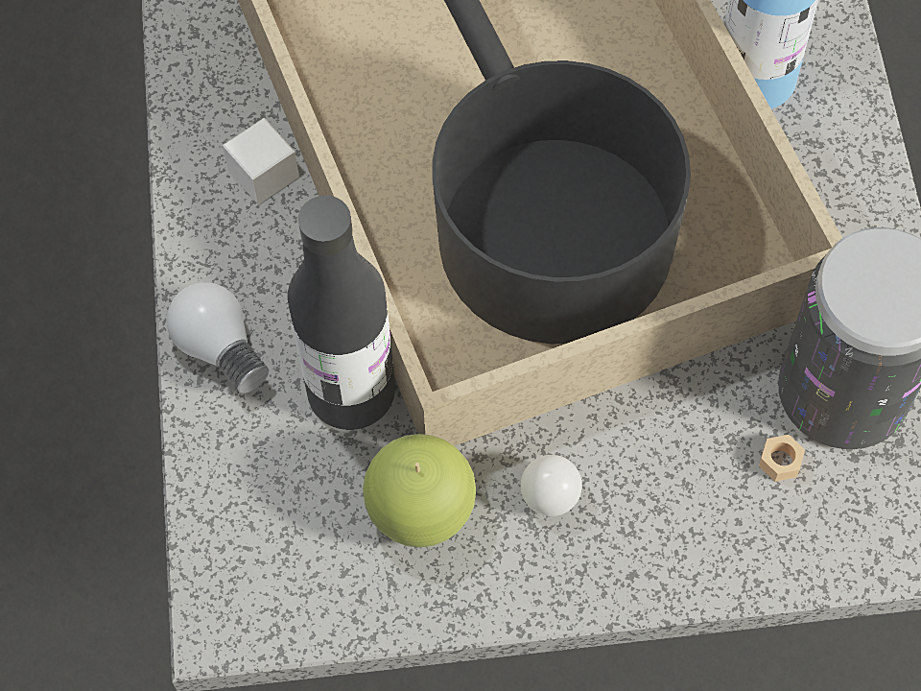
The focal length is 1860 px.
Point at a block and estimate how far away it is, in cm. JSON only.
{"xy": [261, 160], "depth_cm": 129.9}
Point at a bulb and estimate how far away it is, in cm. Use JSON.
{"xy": [215, 333], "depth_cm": 123.2}
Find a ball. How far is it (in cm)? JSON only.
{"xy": [551, 485], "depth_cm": 118.6}
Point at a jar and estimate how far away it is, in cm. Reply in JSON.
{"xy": [857, 342], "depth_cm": 110.6}
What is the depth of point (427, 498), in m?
1.157
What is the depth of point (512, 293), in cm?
121.3
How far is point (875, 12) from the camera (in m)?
2.192
